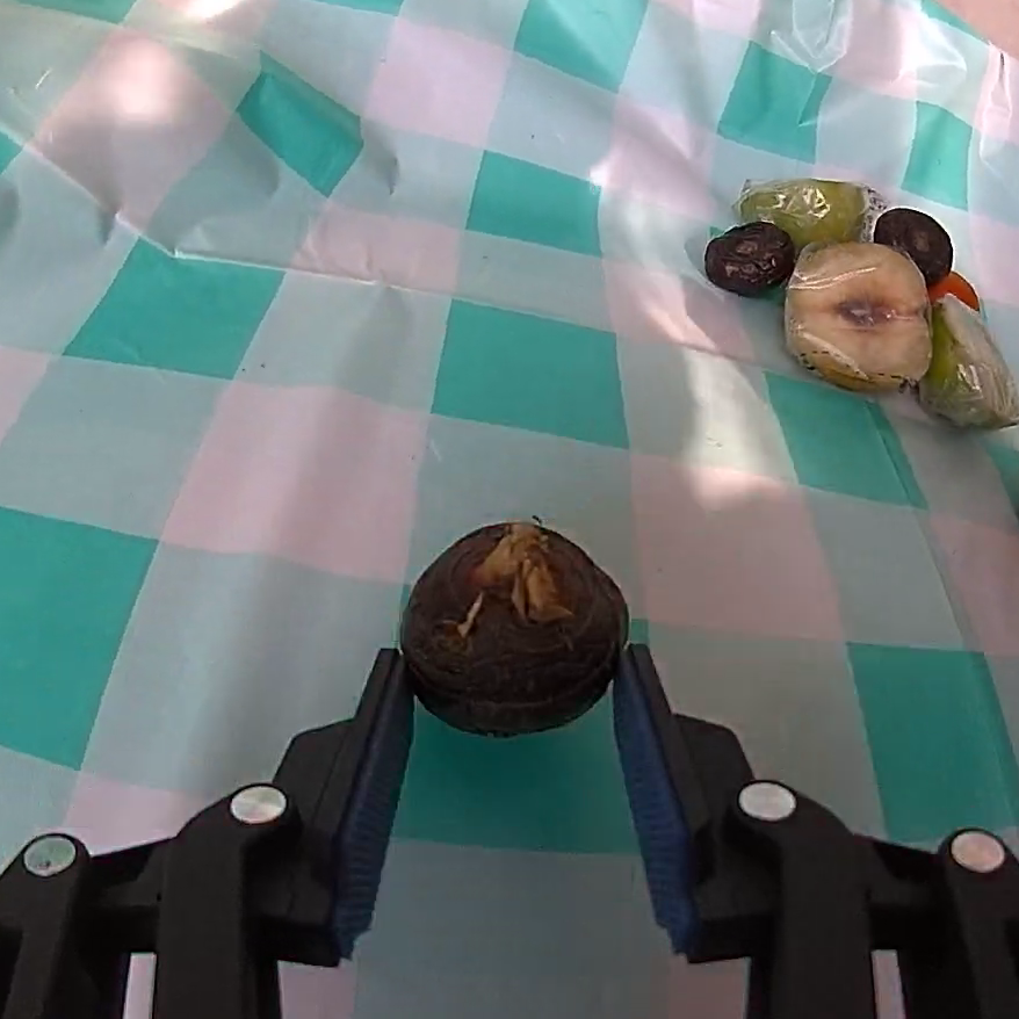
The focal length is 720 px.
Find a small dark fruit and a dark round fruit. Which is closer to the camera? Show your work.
Small dark fruit: pixel (903, 231), depth ≈ 26.1 cm
Dark round fruit: pixel (517, 629), depth ≈ 11.2 cm
Depths: 11.2 < 26.1
Answer: dark round fruit
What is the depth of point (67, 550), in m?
0.136
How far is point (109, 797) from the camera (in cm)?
10.6
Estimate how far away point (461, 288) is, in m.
0.236
